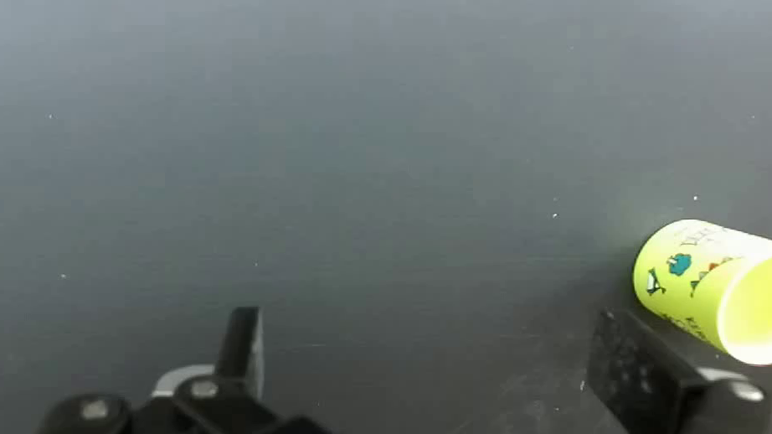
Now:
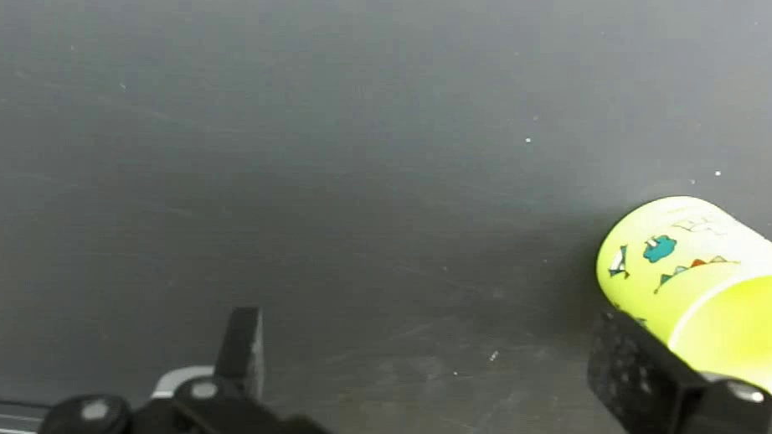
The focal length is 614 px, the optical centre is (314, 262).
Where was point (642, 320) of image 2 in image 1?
[689, 319]
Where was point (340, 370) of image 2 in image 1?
out of view
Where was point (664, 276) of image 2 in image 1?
[693, 282]
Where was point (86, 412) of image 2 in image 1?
on the gripper
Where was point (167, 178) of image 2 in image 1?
[301, 322]
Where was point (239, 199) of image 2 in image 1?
[358, 322]
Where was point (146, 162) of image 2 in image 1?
[284, 315]
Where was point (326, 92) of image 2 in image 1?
[404, 225]
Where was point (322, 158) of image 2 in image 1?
[412, 273]
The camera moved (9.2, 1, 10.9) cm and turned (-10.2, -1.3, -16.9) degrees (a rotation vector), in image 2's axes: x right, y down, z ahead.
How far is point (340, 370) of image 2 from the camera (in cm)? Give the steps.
In image 1: out of view, so can't triangulate
Estimated depth ~ 45.6 cm
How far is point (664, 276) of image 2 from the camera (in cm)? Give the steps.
In image 1: (693, 282)
Lens distortion: small
With the camera's turn undone = (693, 282) rotated by (10.2, 1.3, 16.9) degrees = (704, 286)
Parallax in x = 704 - 664 = 40 px
Pixels from centre = 704 - 314 = 390 px
Depth = (focal length * move right - pixels from centre * move ahead) / parallax = (614 * 9.2 - 390 * 10.9) / 40 = (5648.8 - 4251) / 40 = 1397.8 / 40 = 34.9 cm
